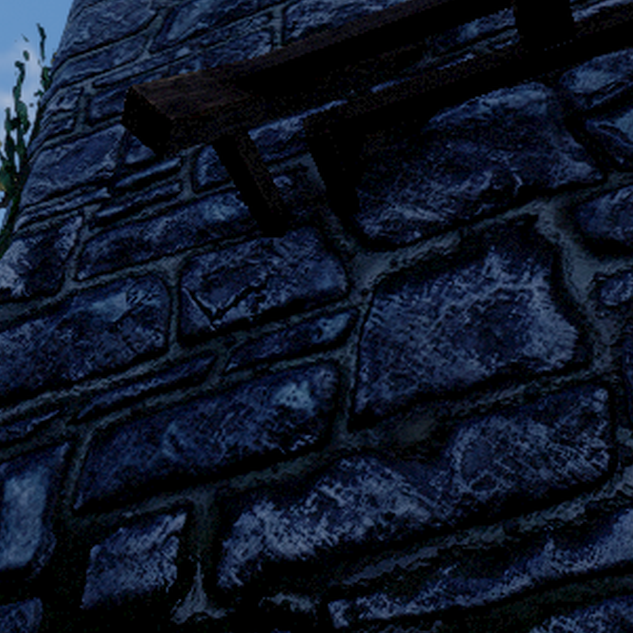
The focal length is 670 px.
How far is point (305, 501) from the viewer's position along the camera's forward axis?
7.21ft

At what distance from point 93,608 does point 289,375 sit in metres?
1.03

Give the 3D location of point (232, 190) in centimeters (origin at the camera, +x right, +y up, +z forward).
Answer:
(-41, 62, 340)

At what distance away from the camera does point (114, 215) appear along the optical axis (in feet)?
11.9

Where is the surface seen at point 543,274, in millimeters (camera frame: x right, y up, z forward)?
(829, 151, 2413)

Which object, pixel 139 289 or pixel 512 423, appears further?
pixel 139 289

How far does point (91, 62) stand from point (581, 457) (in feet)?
14.5

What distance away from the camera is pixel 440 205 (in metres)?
2.82

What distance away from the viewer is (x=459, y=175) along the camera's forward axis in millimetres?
2888

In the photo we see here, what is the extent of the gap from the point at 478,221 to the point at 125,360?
5.22 ft

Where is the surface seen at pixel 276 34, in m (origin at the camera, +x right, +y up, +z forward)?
(-0.24, 1.73, 4.23)

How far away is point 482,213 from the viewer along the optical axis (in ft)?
8.87

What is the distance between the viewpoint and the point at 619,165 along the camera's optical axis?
260 cm

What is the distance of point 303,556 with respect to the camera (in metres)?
2.08

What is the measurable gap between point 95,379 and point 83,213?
1.22 m

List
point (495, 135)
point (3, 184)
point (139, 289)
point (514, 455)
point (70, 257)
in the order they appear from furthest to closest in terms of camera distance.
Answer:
point (3, 184) > point (70, 257) > point (139, 289) > point (495, 135) > point (514, 455)

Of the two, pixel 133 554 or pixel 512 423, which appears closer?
pixel 512 423

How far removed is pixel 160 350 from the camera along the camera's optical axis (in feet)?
9.45

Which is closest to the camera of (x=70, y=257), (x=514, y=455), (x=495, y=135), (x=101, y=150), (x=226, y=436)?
(x=514, y=455)

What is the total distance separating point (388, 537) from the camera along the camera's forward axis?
202 centimetres

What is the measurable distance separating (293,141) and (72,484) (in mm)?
1941

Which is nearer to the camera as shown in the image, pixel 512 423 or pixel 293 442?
pixel 512 423

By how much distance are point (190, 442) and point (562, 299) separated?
1.45 metres
